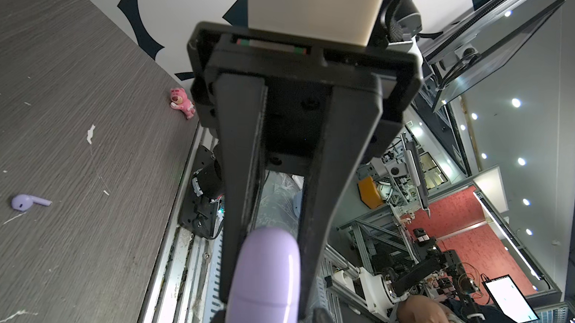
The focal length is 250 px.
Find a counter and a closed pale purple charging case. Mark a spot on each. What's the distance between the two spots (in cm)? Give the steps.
Counter: at (21, 68), depth ≈ 32.5 cm
Closed pale purple charging case: at (261, 313), depth ≈ 6.4 cm
Difference in the image plane ≈ 36.8 cm
Depth difference = 32.5 - 6.4 = 26.1 cm
Total distance = √(difference in the image plane² + depth difference²) = √(36.8² + 26.1²) = 45.1 cm
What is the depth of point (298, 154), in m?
0.134
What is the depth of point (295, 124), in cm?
12.0
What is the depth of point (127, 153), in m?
0.396
